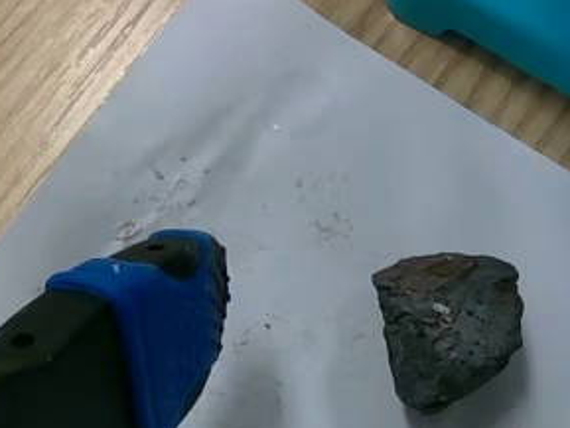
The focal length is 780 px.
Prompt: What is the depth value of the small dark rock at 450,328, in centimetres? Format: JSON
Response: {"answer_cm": 11.6}

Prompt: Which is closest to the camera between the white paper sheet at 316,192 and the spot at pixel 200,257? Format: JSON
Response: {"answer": "spot at pixel 200,257"}

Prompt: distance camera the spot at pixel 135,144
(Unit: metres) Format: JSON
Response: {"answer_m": 0.144}

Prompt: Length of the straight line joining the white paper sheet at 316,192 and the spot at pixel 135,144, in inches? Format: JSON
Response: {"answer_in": 1.3}

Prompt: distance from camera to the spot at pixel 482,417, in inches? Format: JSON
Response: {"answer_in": 5.0}

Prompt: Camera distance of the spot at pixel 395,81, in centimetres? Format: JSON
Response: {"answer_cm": 14.8}

